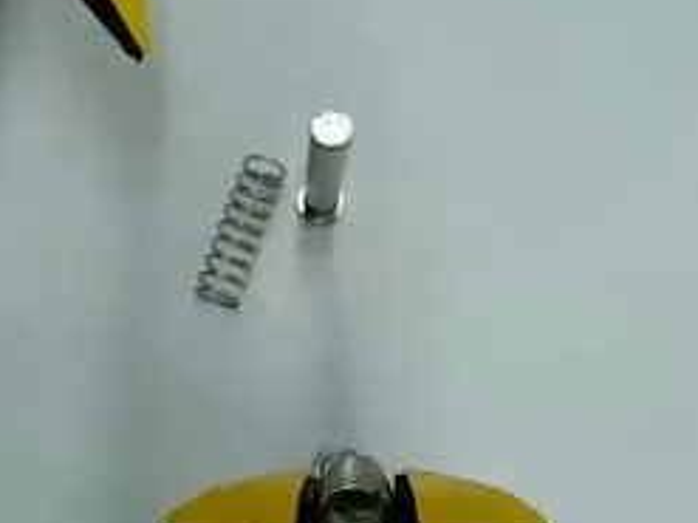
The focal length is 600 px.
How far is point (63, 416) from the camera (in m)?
0.180
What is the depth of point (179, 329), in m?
0.194
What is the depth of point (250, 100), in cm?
22.8
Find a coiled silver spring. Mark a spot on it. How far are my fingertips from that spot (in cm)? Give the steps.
Where the fingertips would meet: at (351, 491), depth ≈ 12.5 cm
Coiled silver spring: at (258, 190), depth ≈ 21.4 cm
Forward = object depth - fingertip depth = 21.4 - 12.5 = 8.9 cm
Right of the fingertips ≈ -3.1 cm
Down from the fingertips ≈ -7.1 cm
Total distance = √(forward² + right² + down²) = √(8.9² + (-3.1)² + (-7.1)²) = 11.8 cm
